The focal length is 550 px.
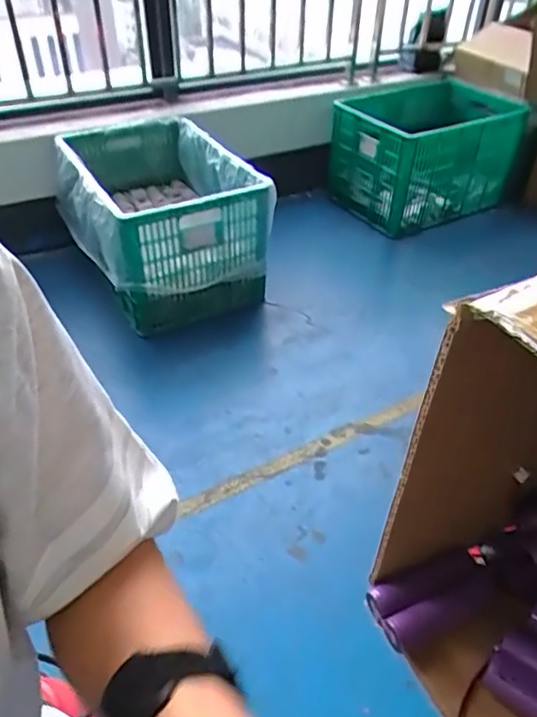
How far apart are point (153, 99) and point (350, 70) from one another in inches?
29.84

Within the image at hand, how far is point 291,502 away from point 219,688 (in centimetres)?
101.0

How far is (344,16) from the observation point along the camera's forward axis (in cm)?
196.6

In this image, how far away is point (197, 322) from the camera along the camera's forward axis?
1.656m

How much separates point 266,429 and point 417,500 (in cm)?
106.8

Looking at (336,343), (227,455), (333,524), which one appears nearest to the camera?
(333,524)

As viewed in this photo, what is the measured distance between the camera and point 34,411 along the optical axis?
0.721 feet

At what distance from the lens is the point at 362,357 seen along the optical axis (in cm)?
165.0

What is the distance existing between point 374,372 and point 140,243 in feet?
2.485

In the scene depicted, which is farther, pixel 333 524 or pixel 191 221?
pixel 191 221

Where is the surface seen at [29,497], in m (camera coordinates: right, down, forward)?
(-0.101, 0.059, 0.233)

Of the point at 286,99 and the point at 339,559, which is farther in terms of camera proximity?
the point at 286,99

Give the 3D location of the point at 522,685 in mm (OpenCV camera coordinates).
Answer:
(127, 164, 276)

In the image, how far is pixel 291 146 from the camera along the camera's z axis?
2.313m

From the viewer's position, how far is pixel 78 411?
0.260m

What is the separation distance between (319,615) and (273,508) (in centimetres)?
25.9

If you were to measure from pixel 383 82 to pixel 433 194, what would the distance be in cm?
53.3

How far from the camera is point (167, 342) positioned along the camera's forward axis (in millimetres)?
1611

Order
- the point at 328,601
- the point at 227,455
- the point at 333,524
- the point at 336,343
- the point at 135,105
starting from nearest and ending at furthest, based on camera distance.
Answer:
the point at 328,601, the point at 333,524, the point at 227,455, the point at 336,343, the point at 135,105

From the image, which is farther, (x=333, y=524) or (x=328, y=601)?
(x=333, y=524)

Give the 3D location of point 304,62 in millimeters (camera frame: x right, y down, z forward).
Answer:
(151, -1226, 2287)

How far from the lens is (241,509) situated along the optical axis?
1.228 m

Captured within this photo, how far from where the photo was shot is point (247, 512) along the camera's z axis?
1.223 meters
